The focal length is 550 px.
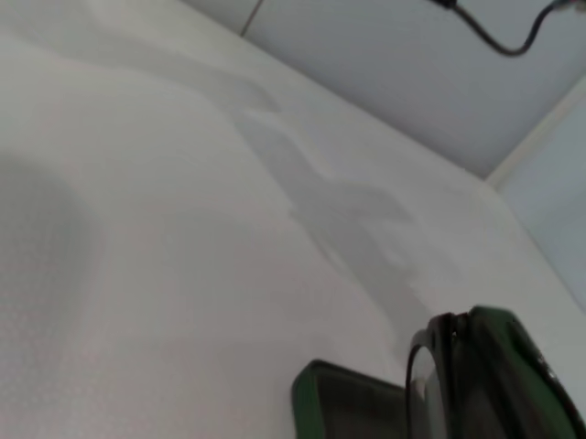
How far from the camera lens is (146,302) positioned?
8.96 inches

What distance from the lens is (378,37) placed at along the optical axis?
54.0 cm

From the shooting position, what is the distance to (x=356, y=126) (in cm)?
54.6

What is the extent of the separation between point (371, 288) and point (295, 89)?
24.9cm

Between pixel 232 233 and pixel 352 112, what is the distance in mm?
311

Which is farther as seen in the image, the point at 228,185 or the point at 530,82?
the point at 530,82

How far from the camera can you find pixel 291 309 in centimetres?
27.7

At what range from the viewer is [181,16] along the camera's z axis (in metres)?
0.478

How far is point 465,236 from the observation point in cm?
49.7

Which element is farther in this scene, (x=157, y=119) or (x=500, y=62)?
(x=500, y=62)

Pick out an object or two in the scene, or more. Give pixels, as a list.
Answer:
- green case [518,352]

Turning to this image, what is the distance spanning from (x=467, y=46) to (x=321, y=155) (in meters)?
0.226

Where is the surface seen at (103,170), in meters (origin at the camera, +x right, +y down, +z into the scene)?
(-0.097, -0.025, 0.276)

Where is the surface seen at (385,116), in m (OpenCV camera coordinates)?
(0.094, -0.113, 0.602)

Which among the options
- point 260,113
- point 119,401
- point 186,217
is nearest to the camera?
point 119,401

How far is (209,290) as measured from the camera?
0.833ft

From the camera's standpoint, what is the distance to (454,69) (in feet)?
1.896

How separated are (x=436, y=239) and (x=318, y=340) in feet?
0.696
